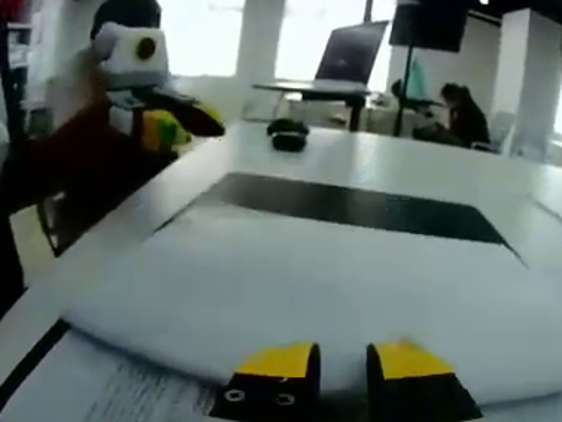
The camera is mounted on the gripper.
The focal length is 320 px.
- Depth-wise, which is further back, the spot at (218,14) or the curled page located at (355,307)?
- The spot at (218,14)
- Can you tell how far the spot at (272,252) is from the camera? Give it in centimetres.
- 23.2 cm
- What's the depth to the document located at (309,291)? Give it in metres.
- 0.191 m
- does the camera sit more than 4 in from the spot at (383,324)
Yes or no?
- Yes
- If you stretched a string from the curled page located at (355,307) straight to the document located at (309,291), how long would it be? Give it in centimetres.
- 3.1 cm
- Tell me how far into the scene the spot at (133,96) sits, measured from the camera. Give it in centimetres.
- 28.6 cm
